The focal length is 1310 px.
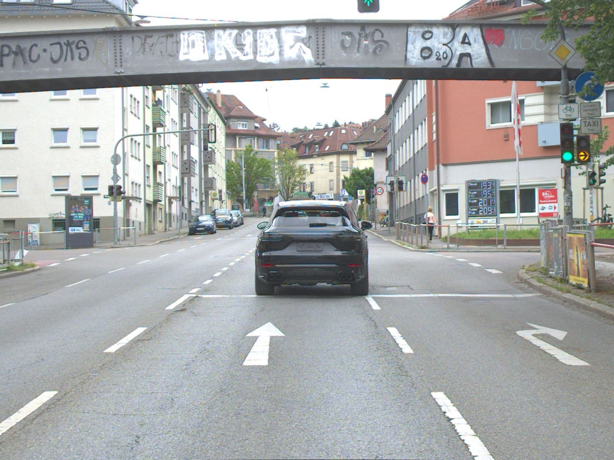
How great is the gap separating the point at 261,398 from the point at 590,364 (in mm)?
4009

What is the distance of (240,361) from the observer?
1321 centimetres

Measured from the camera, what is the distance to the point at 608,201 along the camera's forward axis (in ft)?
172

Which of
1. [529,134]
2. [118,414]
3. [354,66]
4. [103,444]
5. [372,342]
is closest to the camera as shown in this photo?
[103,444]

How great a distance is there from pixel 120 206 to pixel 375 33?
4250 cm

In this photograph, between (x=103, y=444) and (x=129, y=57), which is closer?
(x=103, y=444)

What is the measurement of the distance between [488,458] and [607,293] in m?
13.6

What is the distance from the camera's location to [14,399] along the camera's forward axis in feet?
35.1

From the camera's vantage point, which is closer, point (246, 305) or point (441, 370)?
point (441, 370)

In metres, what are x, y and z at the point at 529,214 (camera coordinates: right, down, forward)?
(10.73, -0.73, 63.25)

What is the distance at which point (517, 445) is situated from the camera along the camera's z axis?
8.60m

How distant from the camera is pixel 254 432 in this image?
9036mm

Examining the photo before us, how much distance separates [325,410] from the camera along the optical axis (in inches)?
395

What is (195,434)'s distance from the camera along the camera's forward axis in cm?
894

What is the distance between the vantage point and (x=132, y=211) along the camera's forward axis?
74.6 m

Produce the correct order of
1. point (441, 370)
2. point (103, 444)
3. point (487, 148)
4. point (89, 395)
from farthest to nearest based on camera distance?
1. point (487, 148)
2. point (441, 370)
3. point (89, 395)
4. point (103, 444)

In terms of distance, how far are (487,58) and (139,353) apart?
20302mm

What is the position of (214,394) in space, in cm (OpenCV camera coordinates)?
(-76, 135, 1084)

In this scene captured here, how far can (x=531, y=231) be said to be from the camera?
51439mm

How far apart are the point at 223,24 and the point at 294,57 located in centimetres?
192

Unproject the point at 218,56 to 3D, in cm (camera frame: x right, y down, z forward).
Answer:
(-220, -427, 3260)

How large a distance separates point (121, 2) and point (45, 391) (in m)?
63.9

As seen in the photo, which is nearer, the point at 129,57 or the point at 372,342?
the point at 372,342
